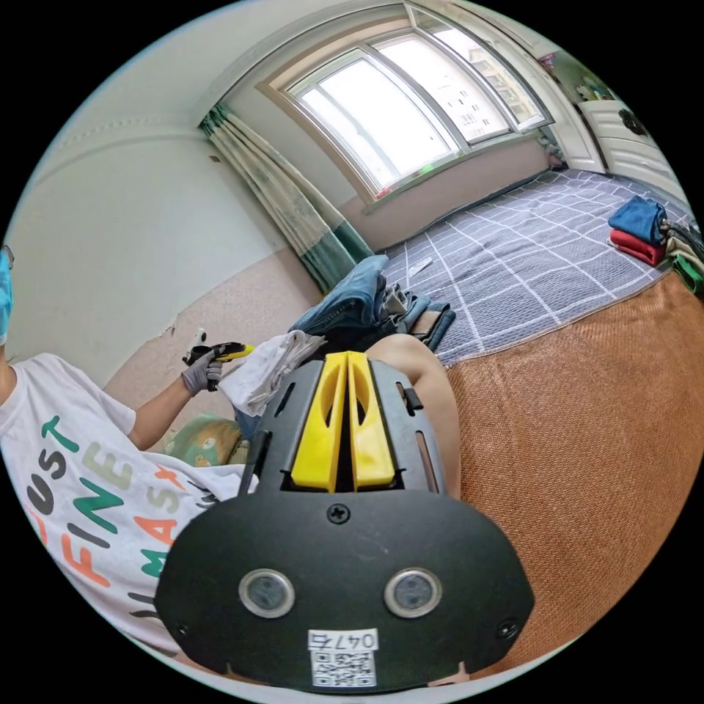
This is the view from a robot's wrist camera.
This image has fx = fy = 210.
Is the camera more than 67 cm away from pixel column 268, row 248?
Yes.
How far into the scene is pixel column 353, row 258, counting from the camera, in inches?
58.6 in.
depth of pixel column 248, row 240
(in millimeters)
1155 mm.
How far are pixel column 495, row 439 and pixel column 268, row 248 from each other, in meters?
1.626 m.
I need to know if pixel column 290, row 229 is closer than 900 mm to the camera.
No.
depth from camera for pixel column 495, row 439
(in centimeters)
25.3 cm.
